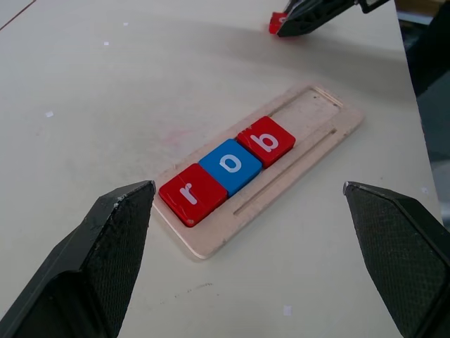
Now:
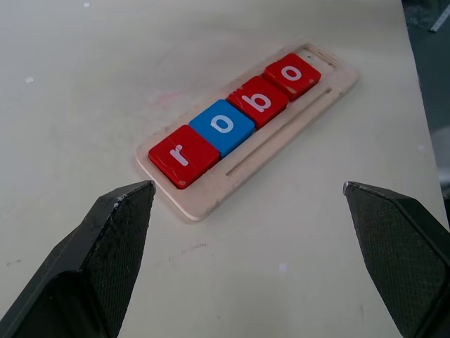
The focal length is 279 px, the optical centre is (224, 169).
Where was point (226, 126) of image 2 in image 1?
[234, 165]
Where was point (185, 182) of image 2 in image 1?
[193, 221]
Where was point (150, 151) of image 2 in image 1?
[160, 189]
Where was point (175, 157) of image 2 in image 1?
[184, 195]
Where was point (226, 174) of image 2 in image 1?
[233, 213]
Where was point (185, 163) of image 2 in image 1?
[194, 201]
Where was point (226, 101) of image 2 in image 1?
[235, 141]
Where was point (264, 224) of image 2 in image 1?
[269, 264]
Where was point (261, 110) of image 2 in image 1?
[269, 150]
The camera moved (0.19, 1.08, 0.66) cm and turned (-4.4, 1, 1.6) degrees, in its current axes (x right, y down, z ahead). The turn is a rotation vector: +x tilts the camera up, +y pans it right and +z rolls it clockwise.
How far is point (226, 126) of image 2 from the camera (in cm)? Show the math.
Match in image 1: (234, 165)
Lens distortion: small
Corrected for the turn = (234, 165) rotated by (4.4, -1, -1.6) degrees = (229, 143)
Parallax in y = 143 − 126 = 17 px
Pixels from centre = 143 − 169 = -26 px
Depth = (focal length × move down − pixels from centre × move ahead) / parallax = (279 × 1.08 − (-26) × 0.66) / 17 = (301.32 − (-17.16)) / 17 = 318.48 / 17 = 18.7 cm
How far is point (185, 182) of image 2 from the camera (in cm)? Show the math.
Match in image 1: (193, 221)
Lens distortion: small
Corrected for the turn = (193, 221) rotated by (4.4, -1, -1.6) degrees = (190, 200)
Parallax in y = 200 − 182 = 18 px
Pixels from centre = 200 − 169 = 31 px
Depth = (focal length × move down − pixels from centre × move ahead) / parallax = (279 × 1.08 − 31 × 0.66) / 18 = (301.32 − 20.46) / 18 = 280.86 / 18 = 15.6 cm
